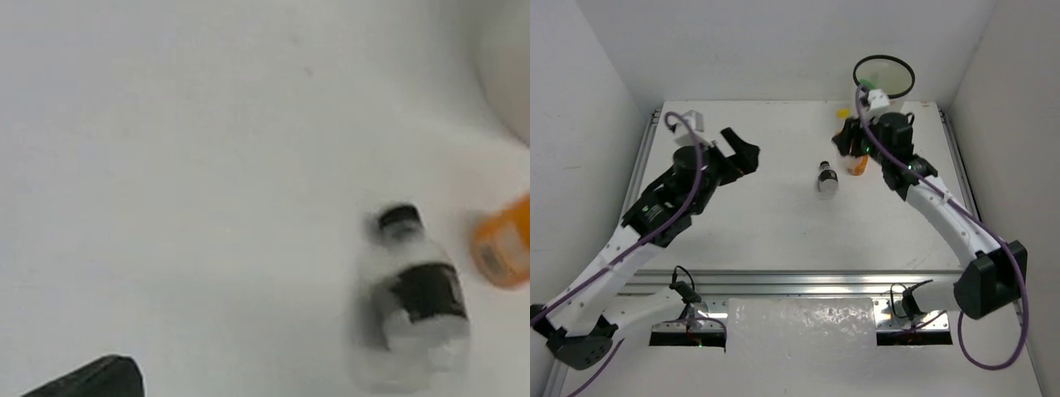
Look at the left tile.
Prompt: what is distance of point (x=339, y=356) to the camera
(in cm) Just the number.
Response: 53.7

Prompt: Which sits in front relative to the camera, point (x=280, y=135) or point (x=445, y=314)?
Response: point (x=445, y=314)

Prompt: distance camera point (x=339, y=265)
(in cm) Just the number.
Response: 56.9

Prompt: How far are point (x=339, y=356) and point (x=339, y=265) from each other? (in cm) Just the number.
Response: 6.8

Prompt: How far into the scene is point (x=145, y=340), counting from the camera? (in cm) Just the number.
Response: 49.2

Prompt: How far does point (x=156, y=381) lie from the point of view of this shot? (in cm) Just the number.
Response: 48.4

